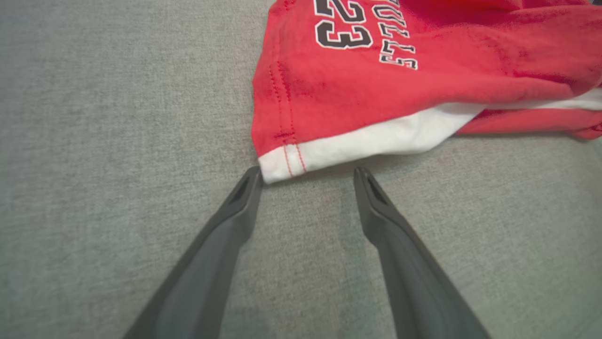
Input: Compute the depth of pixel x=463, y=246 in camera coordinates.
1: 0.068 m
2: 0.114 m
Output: 2
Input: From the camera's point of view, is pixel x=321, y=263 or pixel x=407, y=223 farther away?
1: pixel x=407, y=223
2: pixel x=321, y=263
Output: 2
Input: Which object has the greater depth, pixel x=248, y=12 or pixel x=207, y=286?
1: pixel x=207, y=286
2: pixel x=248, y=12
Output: 2
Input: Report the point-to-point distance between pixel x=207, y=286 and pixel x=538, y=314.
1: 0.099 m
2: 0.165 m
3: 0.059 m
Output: 2
